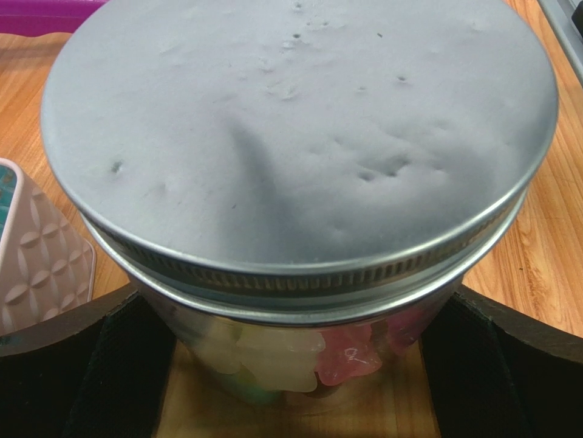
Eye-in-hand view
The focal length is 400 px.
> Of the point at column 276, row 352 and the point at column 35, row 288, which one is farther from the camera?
The point at column 35, row 288
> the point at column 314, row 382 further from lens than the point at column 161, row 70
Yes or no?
Yes
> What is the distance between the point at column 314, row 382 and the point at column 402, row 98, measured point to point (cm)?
~6.2 cm
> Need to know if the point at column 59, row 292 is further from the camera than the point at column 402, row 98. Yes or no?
Yes
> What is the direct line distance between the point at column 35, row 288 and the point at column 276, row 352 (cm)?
~8.4 cm
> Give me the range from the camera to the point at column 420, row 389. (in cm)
~13.0 cm
